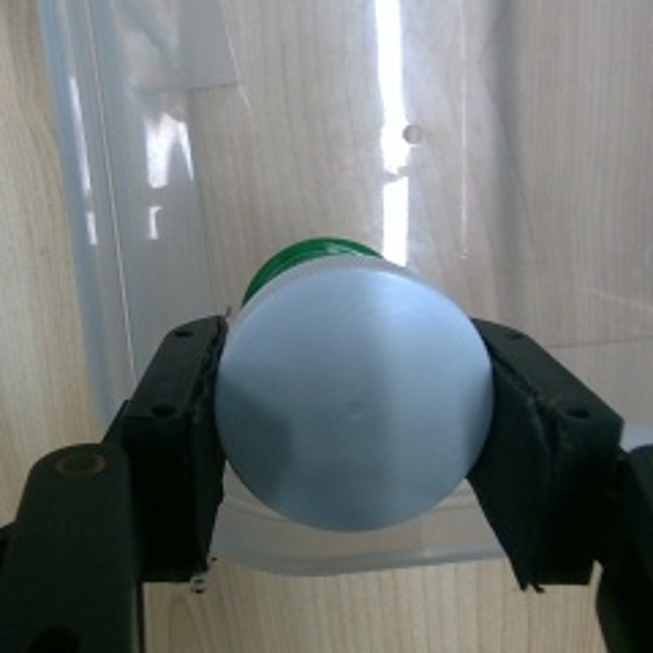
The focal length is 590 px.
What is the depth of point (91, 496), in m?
0.06
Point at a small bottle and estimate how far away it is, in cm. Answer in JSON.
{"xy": [352, 382], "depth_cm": 8.5}
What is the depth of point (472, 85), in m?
0.18
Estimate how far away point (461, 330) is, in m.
0.09
